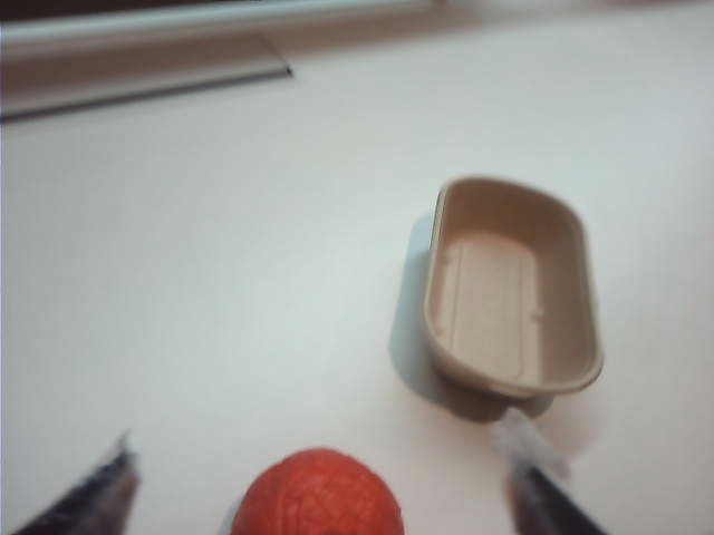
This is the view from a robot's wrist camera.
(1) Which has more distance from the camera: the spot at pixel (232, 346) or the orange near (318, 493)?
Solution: Looks like the spot at pixel (232, 346).
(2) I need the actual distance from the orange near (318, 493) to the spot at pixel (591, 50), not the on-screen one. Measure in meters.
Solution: Approximately 0.728 meters.
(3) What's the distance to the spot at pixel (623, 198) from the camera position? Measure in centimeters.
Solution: 49.8 centimeters or so.
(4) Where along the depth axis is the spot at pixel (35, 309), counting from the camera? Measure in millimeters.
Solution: The spot at pixel (35, 309) sits about 319 millimeters away.
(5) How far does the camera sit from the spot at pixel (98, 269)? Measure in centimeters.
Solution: Approximately 34.6 centimeters.
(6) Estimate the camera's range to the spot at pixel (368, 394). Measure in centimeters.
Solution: The spot at pixel (368, 394) sits about 31.7 centimeters away.
